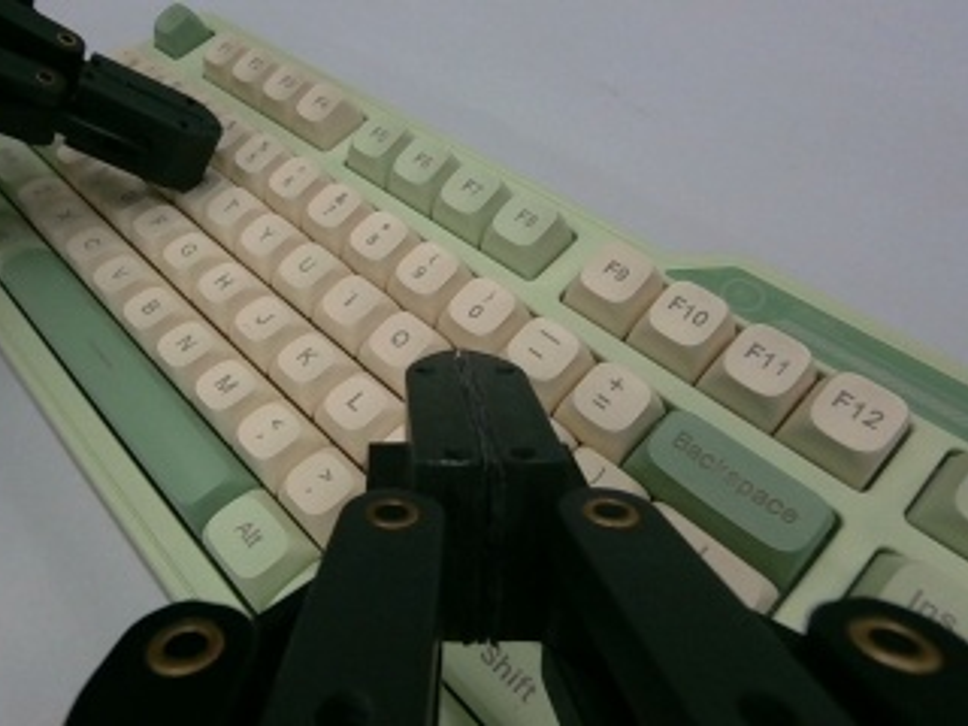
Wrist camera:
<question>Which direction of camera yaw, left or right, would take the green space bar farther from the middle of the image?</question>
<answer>Right</answer>
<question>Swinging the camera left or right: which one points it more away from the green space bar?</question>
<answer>Right</answer>
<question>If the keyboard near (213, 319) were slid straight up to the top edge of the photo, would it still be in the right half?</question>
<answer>No</answer>
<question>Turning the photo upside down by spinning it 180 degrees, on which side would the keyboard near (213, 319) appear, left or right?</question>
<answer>Right</answer>
